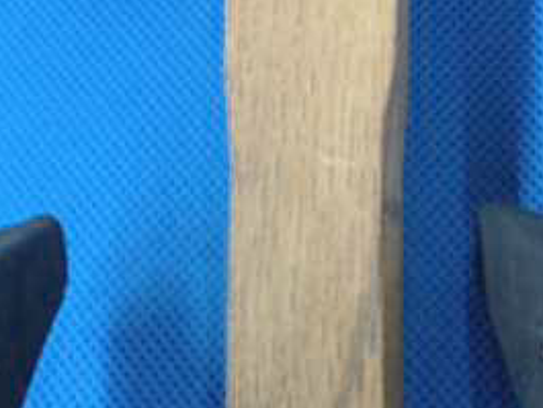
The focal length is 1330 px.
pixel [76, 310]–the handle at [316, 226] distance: 0.040 m
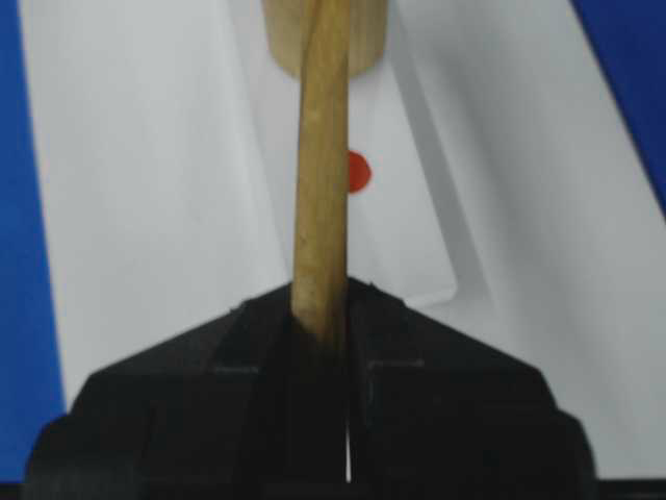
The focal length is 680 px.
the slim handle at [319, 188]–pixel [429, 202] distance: 0.116 m
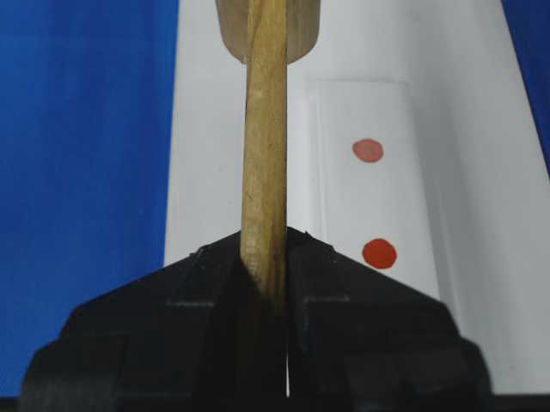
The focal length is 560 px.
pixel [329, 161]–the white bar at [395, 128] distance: 0.045 m
